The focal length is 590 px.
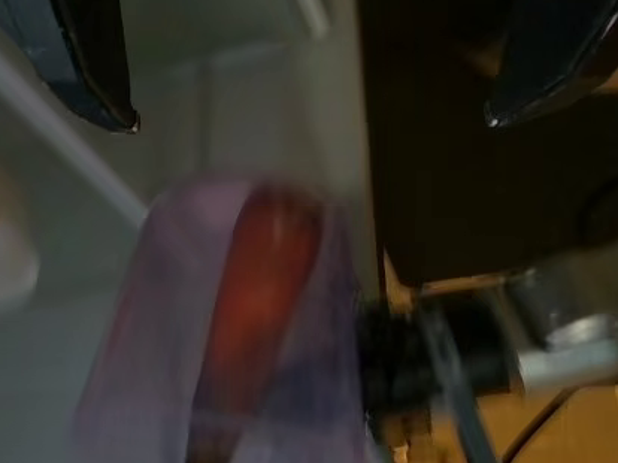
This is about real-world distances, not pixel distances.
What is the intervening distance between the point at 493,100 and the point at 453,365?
20.8cm

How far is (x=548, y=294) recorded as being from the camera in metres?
0.294

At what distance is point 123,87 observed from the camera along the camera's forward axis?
96 millimetres

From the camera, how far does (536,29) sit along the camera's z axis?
3.76 inches

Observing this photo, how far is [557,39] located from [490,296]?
237mm

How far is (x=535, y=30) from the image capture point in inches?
3.79

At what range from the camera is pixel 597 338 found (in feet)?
0.927

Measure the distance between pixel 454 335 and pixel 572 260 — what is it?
0.222ft

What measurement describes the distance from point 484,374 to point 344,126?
0.235 metres

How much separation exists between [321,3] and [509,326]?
32.6 cm

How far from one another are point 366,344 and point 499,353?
0.065 metres

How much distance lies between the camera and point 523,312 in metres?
0.298

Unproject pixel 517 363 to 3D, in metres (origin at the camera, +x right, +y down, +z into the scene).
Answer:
(0.096, 0.061, 0.288)

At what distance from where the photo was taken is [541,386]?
0.948 ft

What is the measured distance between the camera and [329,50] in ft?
1.670

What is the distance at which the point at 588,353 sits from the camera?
0.285 metres

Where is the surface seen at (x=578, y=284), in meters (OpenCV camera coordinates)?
(0.126, 0.025, 0.291)

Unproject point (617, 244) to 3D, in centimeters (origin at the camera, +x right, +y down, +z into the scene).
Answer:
(15.0, 0.6, 30.3)
